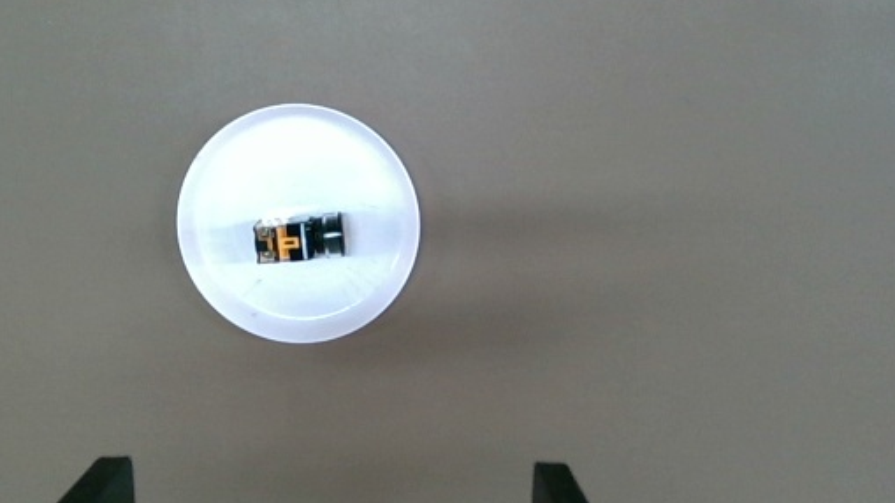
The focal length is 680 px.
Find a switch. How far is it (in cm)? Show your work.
Position in the image: (301, 240)
Endpoints: (256, 245), (343, 234)
Size in the image = √((343 - 256)² + (245 - 234)²) = 88 px
True size ≈ 6.6 cm
Depth = focal length · true size / size in the image = 680 · 6.6 / 88 = 51.0 cm
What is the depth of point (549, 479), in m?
0.14
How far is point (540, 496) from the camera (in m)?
0.14
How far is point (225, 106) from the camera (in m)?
0.52
